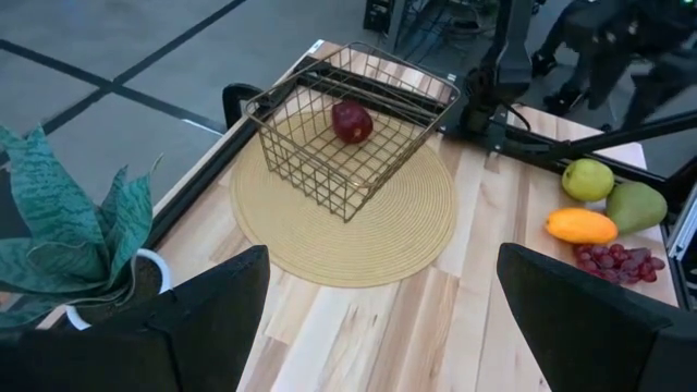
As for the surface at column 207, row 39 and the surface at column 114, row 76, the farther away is the surface at column 207, row 39.
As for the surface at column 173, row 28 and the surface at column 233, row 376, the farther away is the surface at column 173, row 28.
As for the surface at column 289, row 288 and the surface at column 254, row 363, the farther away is the surface at column 289, row 288.
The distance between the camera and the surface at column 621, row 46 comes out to 38 centimetres.
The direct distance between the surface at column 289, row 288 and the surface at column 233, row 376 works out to 39 centimetres.
